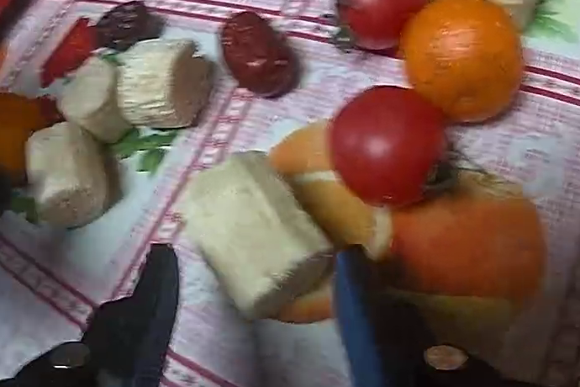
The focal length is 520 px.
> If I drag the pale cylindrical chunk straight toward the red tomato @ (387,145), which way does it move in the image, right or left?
right
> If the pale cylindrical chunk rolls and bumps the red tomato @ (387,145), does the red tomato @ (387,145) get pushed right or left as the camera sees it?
right
